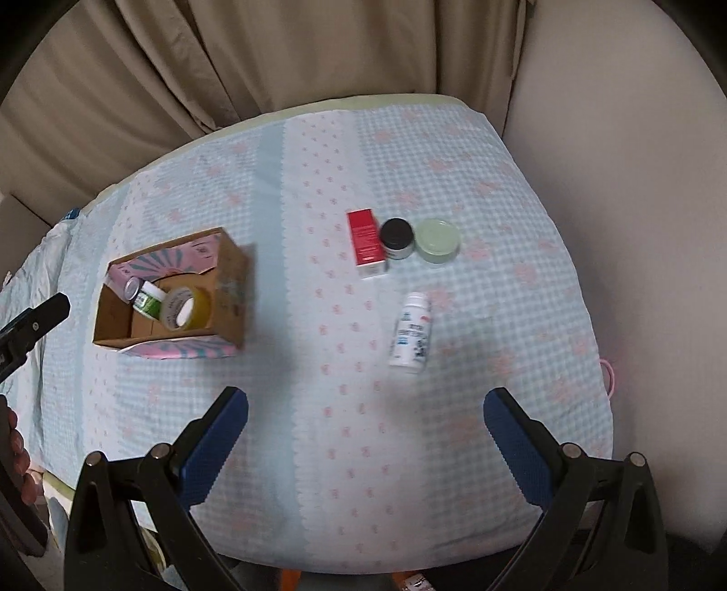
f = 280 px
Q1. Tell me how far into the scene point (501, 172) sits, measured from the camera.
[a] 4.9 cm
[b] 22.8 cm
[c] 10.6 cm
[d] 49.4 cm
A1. d

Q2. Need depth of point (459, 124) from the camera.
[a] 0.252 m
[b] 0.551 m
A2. b

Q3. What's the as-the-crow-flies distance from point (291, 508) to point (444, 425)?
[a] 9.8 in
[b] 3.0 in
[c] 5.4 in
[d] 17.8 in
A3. a

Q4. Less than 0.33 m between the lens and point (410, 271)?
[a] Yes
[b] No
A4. b

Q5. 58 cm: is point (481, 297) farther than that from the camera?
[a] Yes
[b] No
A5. b

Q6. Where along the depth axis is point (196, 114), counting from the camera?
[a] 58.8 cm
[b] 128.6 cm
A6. a

